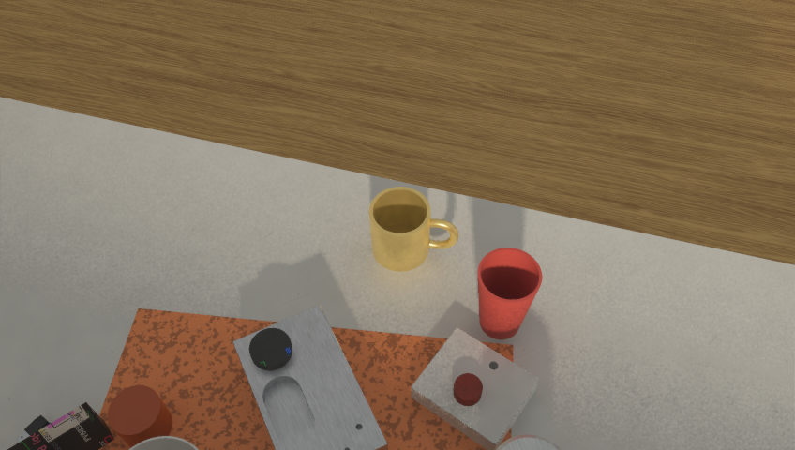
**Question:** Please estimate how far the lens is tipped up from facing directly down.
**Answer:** 35°.

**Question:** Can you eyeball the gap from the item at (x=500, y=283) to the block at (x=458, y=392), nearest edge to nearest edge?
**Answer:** 2.1 cm.

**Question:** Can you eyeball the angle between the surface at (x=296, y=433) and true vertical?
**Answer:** 90°.

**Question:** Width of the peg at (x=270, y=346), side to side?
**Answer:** 4.3 cm.

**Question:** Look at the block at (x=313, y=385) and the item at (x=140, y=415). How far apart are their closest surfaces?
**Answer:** 8.7 cm.

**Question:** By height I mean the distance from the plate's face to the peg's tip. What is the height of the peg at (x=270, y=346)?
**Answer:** 1.1 cm.

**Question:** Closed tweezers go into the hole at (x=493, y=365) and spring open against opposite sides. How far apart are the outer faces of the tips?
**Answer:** 1.0 cm.

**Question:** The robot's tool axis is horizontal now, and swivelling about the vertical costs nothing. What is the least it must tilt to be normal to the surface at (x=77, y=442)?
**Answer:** 21°.

